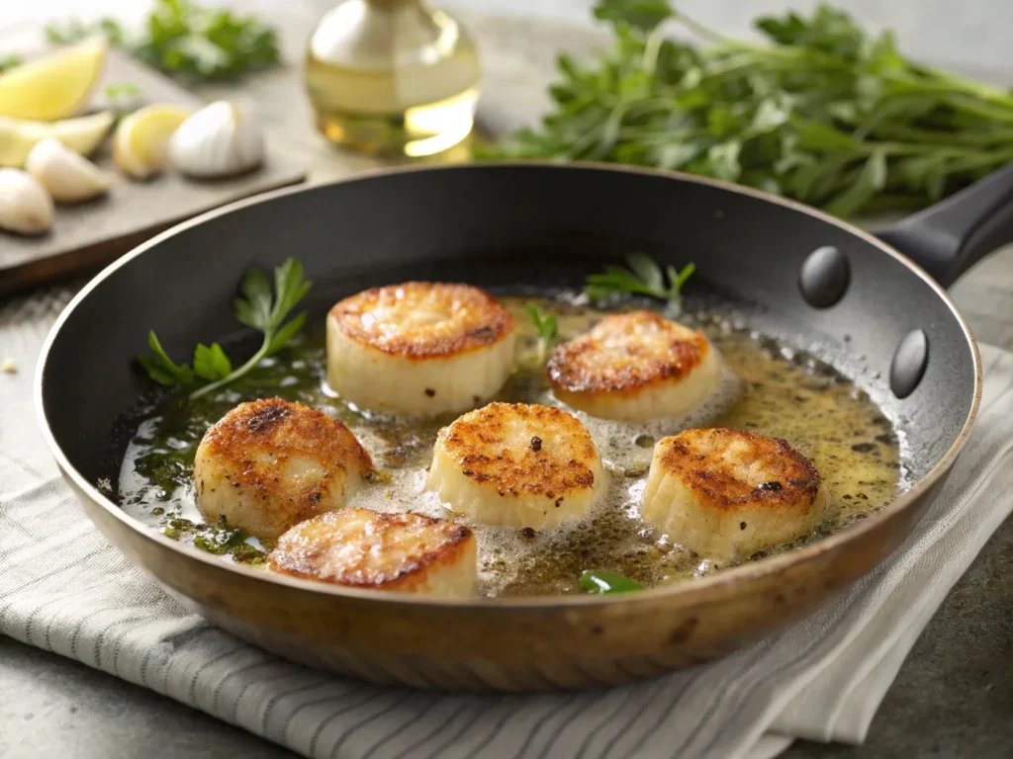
How long is the black skillet interior, in centimeters? Tell me briefly.
Answer: It comes to about 25.1 centimetres.
Quick one: depth of the garlic clove at x=217, y=142, in centimeters? Tell me briefly.
Answer: Looks like 62.1 centimetres.
Depth estimate for the black skillet interior, please. Give it in centimeters. Tell me briefly.
Answer: It's about 56.9 centimetres away.
Let me know whether the garlic clove at x=217, y=142 exceeds 2 centimetres in width. (Y/N)
Answer: Y
Work out how far the seared scallop at x=381, y=552 is from the camera's viewpoint. Give it in centimeters. Tell me briefly.
Answer: Roughly 40.9 centimetres.
Actual length of the seared scallop at x=381, y=552, please. Give it in centimeters. Tell me briefly.
Answer: Roughly 4.5 centimetres at its longest.
What's the distance from my viewpoint to the parsley sprig in pan at x=249, y=314, in centimeters? Tell me briefly.
Answer: The camera is 52.4 centimetres from the parsley sprig in pan at x=249, y=314.
